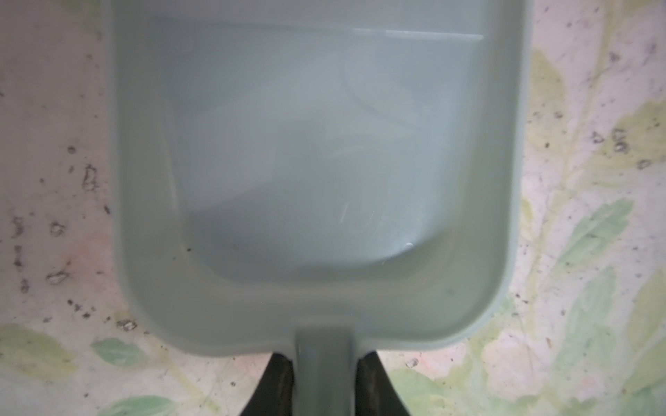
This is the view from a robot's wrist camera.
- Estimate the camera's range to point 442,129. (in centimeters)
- Close to 9.3 centimeters.
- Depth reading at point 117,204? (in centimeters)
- The camera is 8.7 centimeters from point 117,204.
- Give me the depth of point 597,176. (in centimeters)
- 10.6 centimeters or so.
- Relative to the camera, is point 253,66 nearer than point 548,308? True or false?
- true
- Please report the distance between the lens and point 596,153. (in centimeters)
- 10.4 centimeters, roughly.
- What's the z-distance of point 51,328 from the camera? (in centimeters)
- That's 10.0 centimeters.
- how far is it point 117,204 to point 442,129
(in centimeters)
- Close to 12.8 centimeters.
